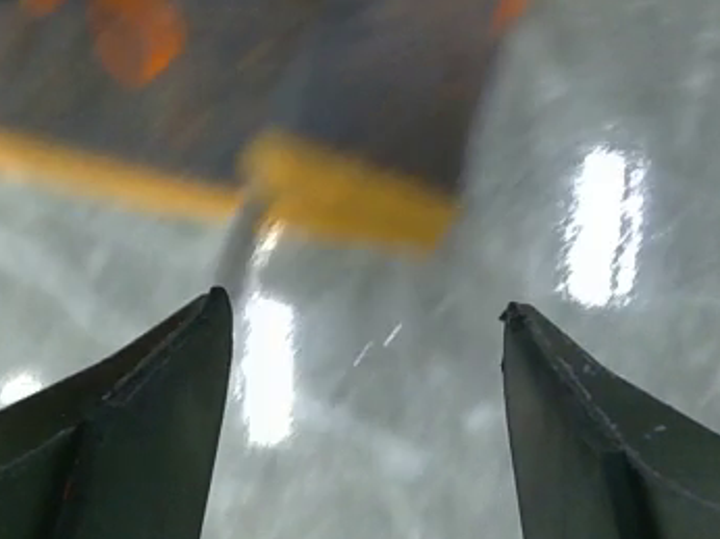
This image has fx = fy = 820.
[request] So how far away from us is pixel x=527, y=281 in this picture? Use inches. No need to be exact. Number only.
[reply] 9
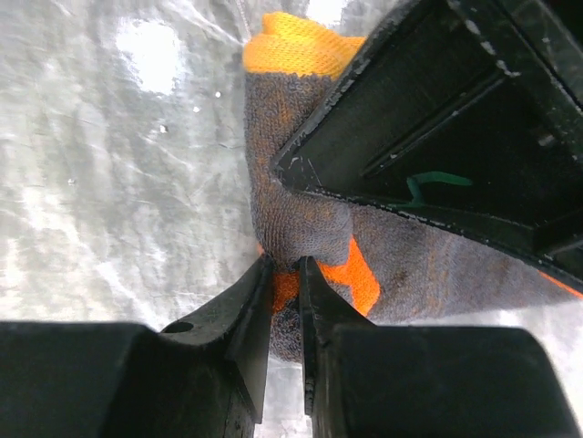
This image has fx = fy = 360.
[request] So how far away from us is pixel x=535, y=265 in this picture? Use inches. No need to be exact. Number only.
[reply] 3
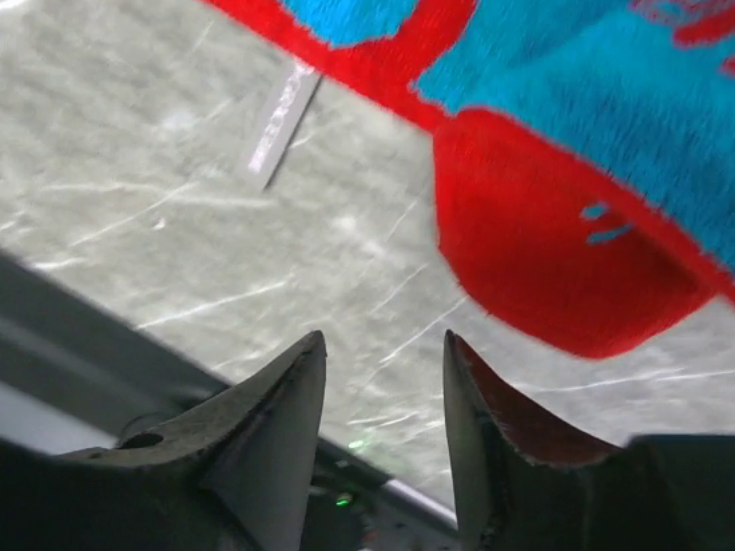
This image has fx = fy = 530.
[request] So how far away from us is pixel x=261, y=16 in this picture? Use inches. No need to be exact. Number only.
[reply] 6
